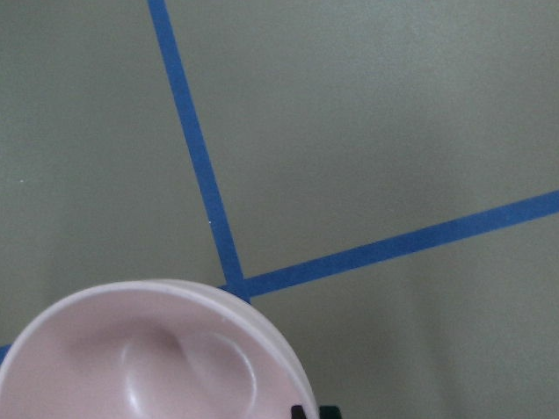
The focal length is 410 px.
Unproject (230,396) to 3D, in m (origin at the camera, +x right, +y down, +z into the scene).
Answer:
(-0.024, 0.092, 0.199)

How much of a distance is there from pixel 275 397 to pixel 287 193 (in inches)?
3.97

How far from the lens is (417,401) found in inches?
7.89

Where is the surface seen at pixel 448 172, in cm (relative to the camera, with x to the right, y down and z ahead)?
(8.5, -1.8, 20.3)

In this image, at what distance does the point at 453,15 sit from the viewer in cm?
20.7

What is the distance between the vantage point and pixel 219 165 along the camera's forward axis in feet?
0.738

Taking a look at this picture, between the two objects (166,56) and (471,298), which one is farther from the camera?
(166,56)

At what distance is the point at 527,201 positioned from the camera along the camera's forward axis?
0.646 feet

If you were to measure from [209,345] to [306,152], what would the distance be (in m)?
0.110

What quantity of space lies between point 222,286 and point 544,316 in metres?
0.161

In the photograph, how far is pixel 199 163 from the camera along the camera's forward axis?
0.229 meters

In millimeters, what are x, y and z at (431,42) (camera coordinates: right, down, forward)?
(78, -86, 208)

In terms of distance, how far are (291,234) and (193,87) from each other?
0.100 metres

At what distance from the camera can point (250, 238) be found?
0.220 meters

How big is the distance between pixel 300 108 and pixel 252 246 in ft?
0.259

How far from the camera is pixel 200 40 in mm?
231

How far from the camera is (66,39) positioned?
0.809 ft

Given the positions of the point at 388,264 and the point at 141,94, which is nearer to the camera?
the point at 388,264

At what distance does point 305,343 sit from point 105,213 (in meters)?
0.135

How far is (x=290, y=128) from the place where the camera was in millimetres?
219

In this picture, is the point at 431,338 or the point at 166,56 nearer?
the point at 431,338
